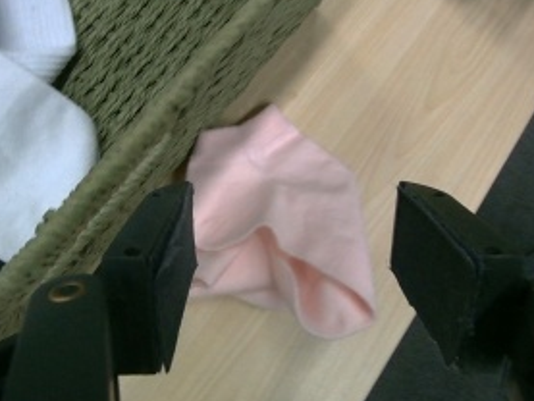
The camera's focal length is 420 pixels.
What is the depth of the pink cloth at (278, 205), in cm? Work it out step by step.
Physical size ~ 12.0 cm
Edges: (276, 108), (282, 307)
Size in pixels = sqrt((282 - 276)**2 + (307 - 108)**2) = 199 px
Depth = focal length * physical size / size in pixels = 420 * 12.0 / 199 = 25.3 cm
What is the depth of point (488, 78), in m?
0.308
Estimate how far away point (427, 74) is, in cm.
29.5
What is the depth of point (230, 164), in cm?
24.4
